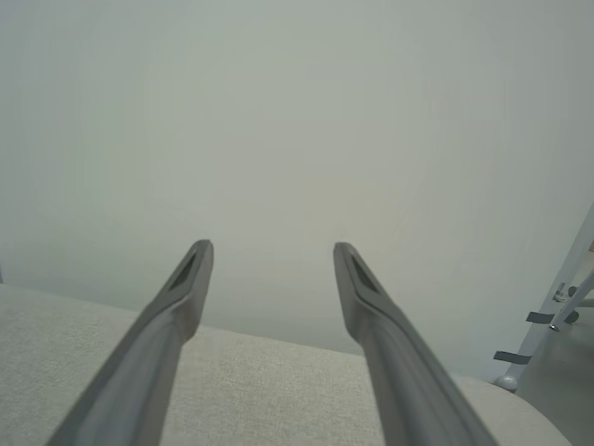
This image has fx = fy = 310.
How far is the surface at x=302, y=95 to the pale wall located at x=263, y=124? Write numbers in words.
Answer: seventy-six millimetres
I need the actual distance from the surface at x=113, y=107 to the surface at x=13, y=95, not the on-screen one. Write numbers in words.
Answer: two hundred twenty-seven millimetres
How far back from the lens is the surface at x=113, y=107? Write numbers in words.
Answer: five hundred nine millimetres
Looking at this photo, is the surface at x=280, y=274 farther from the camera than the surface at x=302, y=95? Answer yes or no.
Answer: yes
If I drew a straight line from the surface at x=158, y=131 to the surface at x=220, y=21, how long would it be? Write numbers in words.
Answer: two hundred six millimetres
